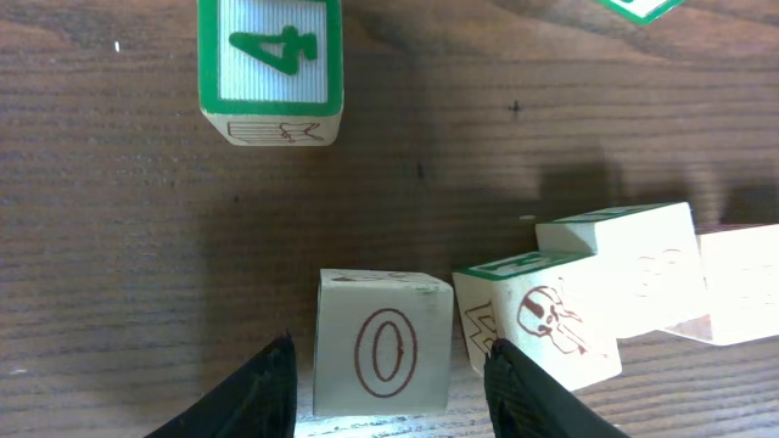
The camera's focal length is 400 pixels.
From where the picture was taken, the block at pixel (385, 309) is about 3 inches away.
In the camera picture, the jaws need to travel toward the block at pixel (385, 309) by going up.
